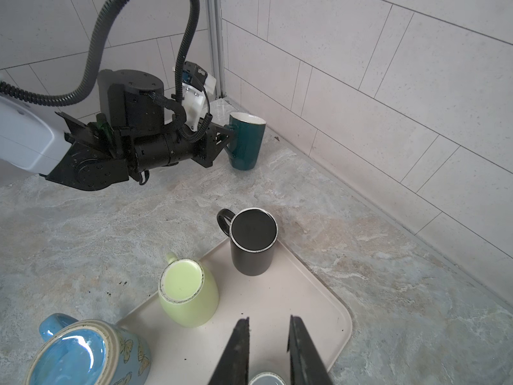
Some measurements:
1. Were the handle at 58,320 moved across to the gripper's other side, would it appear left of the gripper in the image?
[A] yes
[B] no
[B]
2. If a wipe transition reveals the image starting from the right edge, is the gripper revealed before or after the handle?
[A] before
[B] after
[A]
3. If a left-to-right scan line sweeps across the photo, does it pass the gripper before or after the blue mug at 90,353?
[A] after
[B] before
[A]
